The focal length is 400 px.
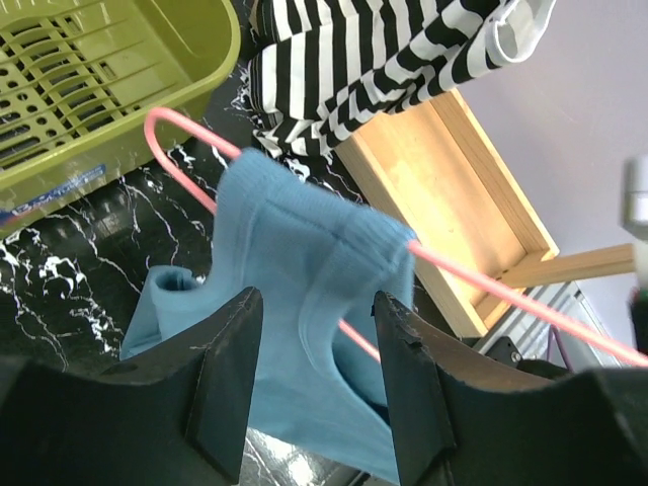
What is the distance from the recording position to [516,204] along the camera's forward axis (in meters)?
0.676

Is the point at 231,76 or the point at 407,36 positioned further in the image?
the point at 231,76

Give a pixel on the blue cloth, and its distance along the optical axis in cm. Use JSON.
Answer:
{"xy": [295, 244], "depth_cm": 15.6}

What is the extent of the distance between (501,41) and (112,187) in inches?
16.58

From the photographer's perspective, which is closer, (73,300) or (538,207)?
(73,300)

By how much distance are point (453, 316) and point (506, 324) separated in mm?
132

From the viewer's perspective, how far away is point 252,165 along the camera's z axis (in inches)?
5.97

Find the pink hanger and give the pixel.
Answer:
[196, 130]

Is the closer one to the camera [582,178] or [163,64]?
[163,64]

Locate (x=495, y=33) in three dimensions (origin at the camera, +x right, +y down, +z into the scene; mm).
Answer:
(123, -153, 281)

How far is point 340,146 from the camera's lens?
0.575 metres

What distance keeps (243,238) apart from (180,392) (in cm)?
10.6

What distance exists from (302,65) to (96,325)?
0.408 m

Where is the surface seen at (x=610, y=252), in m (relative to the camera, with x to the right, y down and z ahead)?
(0.356, 0.007, 0.488)

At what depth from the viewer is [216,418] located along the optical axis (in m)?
0.083

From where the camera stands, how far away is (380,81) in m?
0.400

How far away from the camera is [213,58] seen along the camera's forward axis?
16.84 inches

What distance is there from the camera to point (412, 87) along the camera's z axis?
408mm

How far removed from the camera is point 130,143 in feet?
1.196
